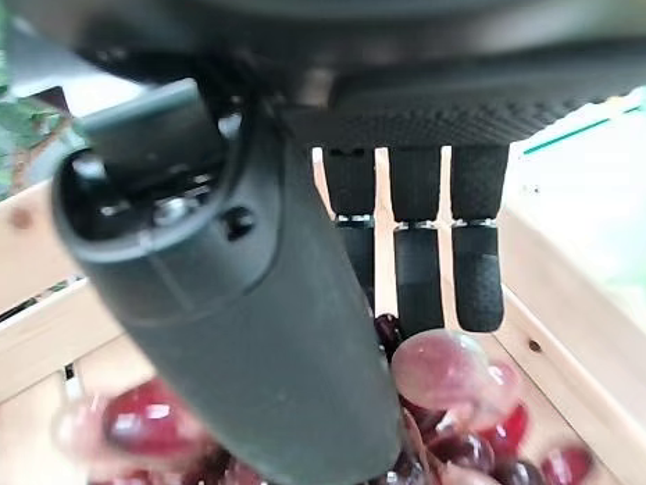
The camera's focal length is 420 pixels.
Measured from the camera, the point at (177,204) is 5.0 centimetres away.
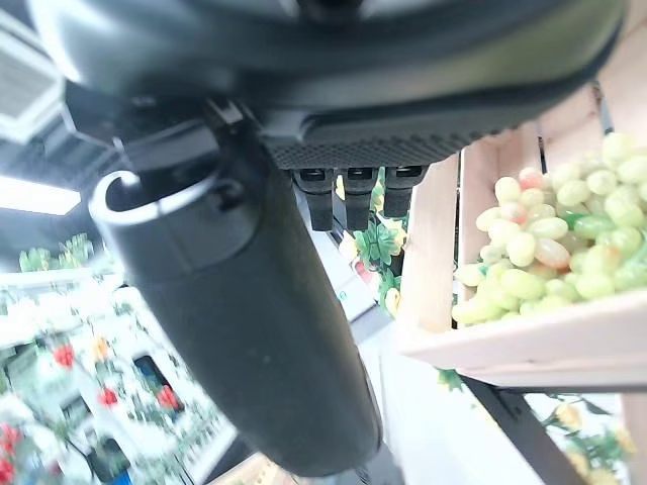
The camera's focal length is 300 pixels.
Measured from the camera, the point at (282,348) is 7.0 centimetres away.
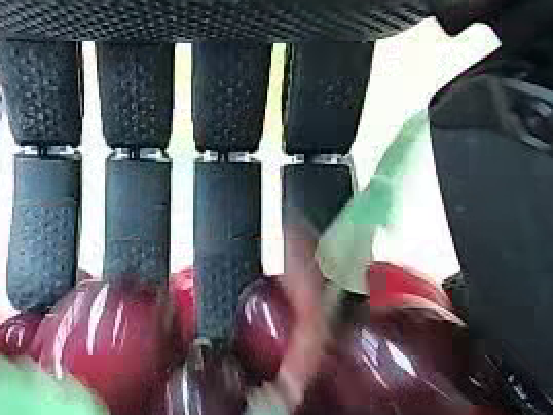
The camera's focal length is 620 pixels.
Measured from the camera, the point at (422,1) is 7.5 centimetres away.
